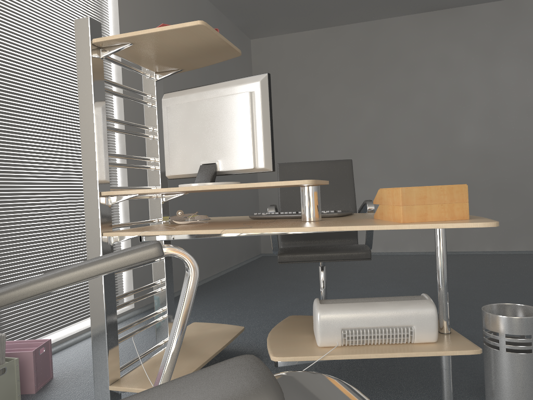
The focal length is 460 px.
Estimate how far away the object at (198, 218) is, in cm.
238.3
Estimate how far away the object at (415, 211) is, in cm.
165.8
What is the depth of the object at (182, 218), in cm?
219.0
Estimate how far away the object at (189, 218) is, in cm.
209.6
